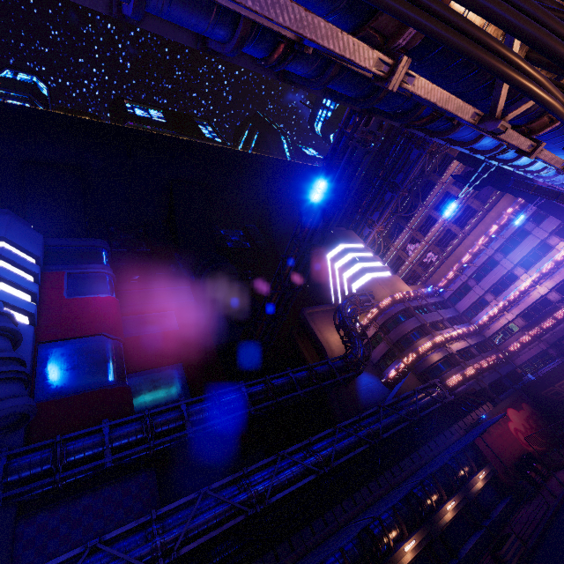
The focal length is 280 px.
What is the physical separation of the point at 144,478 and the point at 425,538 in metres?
19.1

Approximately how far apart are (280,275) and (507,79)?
2638 cm

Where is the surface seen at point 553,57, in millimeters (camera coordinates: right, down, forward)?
(2356, -1943, 2443)

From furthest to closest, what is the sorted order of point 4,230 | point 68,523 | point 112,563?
1. point 4,230
2. point 68,523
3. point 112,563

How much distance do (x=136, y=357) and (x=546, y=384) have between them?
155 ft

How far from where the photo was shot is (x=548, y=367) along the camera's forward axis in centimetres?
3516

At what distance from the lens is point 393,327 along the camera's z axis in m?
39.2

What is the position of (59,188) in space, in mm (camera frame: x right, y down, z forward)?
(-41056, -17317, 52031)

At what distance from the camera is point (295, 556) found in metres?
15.7

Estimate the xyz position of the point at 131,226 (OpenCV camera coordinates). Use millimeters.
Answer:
(-35266, -13134, 66188)

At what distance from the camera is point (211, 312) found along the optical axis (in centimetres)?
4841

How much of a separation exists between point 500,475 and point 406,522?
450 inches

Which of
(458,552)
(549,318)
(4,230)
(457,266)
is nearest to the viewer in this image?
(458,552)

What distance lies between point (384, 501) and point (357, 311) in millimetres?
23602

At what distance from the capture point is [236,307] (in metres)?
44.1

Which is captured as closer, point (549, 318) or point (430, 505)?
point (430, 505)

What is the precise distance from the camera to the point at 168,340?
36.2 meters

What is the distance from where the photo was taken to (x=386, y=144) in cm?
5150

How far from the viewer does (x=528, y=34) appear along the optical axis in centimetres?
231

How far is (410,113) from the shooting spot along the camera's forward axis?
745 cm

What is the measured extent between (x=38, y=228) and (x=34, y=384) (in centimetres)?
4095

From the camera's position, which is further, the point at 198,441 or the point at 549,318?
the point at 549,318

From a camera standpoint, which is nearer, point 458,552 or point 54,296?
point 458,552
